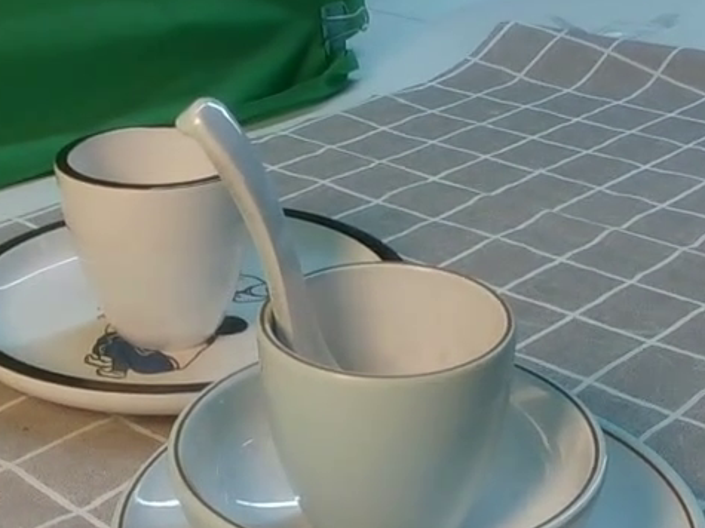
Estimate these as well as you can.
**The surface at (x=115, y=122): more than 1.7 m from the lens or not?
[A] No
[B] Yes**
A

**What is the distance between the camera and the surface at (x=428, y=70)?
[A] 0.64 m
[B] 1.49 m
[C] 0.97 m**
C

**Estimate the camera's range to the surface at (x=701, y=463).
[A] 0.31 m
[B] 0.48 m**
B

**Tell me the distance from the viewpoint to the surface at (x=293, y=172).
[A] 0.77 m
[B] 0.35 m**
A

**In terms of depth, which comes first from the camera: the surface at (x=152, y=174) or the surface at (x=164, y=510)?
[A] the surface at (x=152, y=174)
[B] the surface at (x=164, y=510)**
B

**Please report the distance between the lens and the surface at (x=595, y=45).
[A] 0.95 m
[B] 0.59 m**
A

